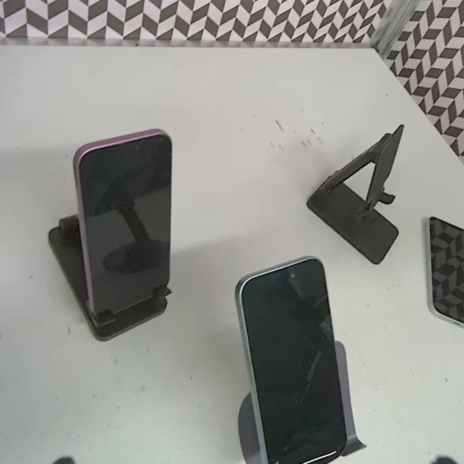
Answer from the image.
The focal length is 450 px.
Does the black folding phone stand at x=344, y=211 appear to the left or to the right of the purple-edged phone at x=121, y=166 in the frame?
Right.
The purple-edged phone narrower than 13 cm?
Yes.
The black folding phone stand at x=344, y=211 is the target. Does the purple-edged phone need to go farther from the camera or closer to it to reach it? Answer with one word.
Farther.
